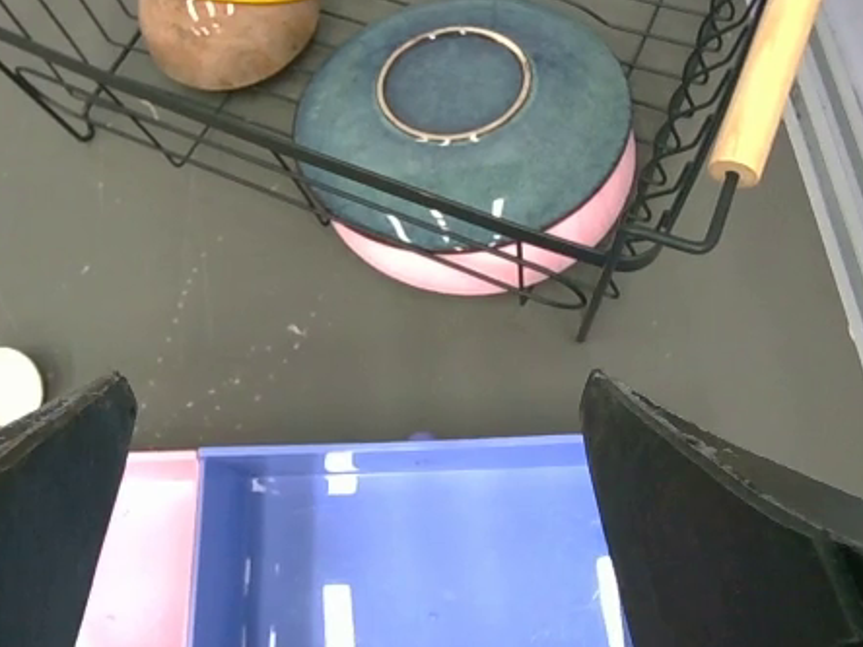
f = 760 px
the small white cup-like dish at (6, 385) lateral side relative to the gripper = Left.
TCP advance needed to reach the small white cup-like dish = 19 centimetres.
